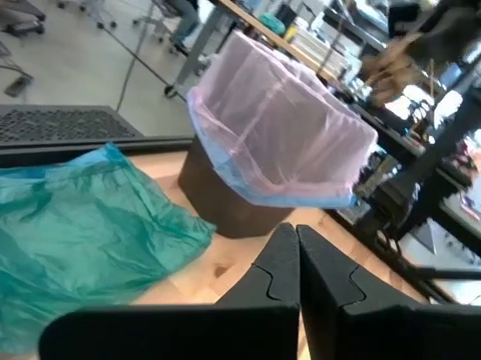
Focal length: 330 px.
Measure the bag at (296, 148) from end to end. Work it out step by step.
Physical size ~ 26.4 cm
Edges: (203, 77), (352, 191)
Size in pixels = sqrt((352 - 203)**2 + (191 - 77)**2) = 188 px
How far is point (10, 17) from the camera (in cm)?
266.5
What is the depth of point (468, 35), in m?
0.385
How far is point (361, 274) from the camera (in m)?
0.069
